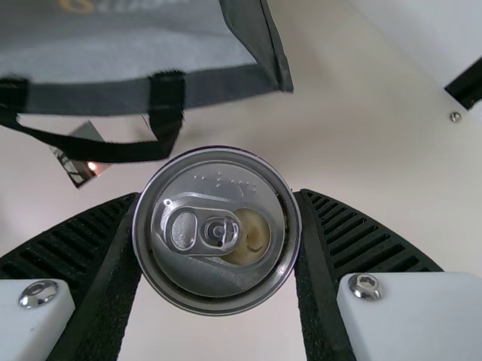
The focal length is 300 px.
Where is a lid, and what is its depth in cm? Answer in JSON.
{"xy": [216, 227], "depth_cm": 9.5}
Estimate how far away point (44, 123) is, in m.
0.379
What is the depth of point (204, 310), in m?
0.095
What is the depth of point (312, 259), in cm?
8.2
